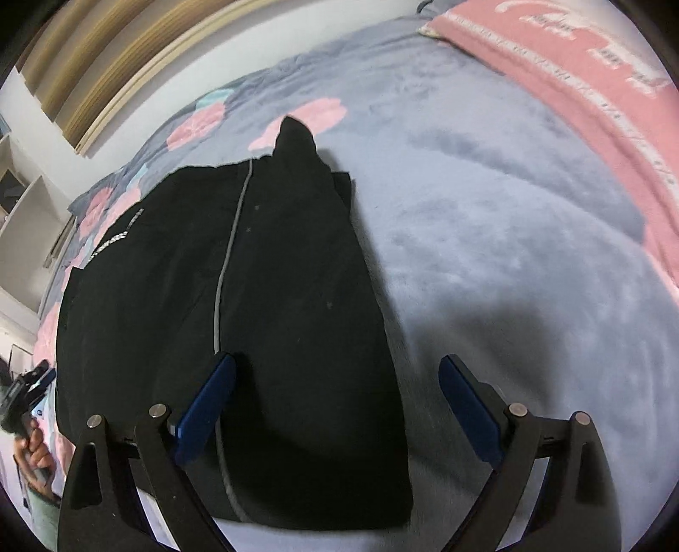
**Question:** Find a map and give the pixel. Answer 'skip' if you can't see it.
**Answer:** skip

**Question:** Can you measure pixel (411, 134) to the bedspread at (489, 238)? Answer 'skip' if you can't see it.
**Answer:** 15.8 cm

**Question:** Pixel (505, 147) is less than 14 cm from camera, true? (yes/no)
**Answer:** no

